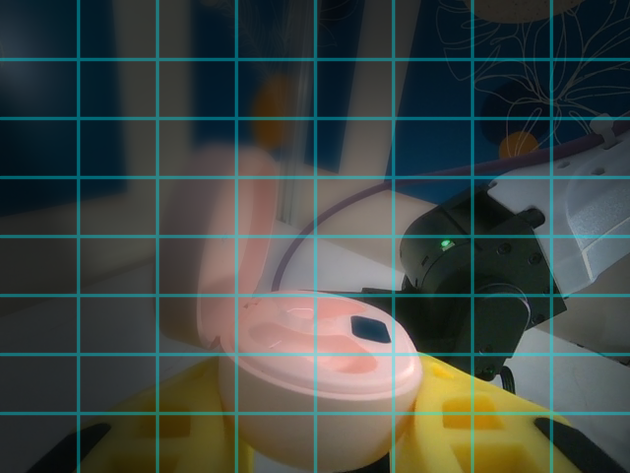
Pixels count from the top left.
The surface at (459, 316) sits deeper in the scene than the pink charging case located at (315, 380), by 124 mm.
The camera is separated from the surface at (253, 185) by 99 mm.
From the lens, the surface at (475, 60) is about 650 mm away.
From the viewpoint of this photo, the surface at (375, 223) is 846 mm away.
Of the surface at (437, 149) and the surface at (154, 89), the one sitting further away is the surface at (437, 149).
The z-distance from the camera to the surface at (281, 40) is 782 mm.
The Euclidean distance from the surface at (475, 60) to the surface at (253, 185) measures 682 mm.
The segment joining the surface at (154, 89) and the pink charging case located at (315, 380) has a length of 639 mm.
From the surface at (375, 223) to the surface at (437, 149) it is 206 mm.
